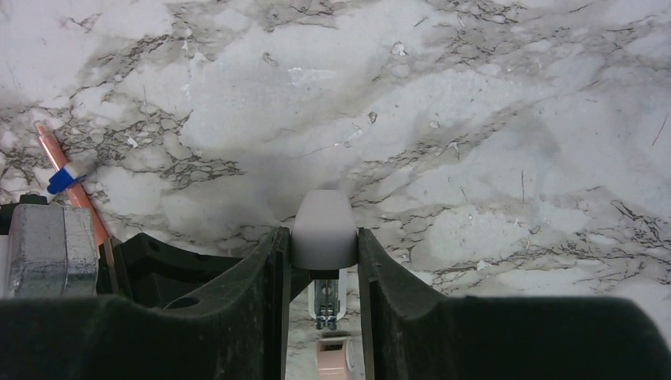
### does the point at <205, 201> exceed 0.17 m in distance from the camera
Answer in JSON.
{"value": true}

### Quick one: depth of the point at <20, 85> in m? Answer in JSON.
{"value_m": 0.263}

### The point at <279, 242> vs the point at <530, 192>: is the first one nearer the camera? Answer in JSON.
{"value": true}

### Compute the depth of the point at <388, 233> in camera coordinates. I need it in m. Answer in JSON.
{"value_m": 0.254}

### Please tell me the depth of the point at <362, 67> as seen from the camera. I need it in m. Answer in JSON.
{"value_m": 0.224}

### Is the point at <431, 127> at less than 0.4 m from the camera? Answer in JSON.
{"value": true}

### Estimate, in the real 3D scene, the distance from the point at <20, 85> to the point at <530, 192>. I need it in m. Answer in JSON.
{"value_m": 0.387}

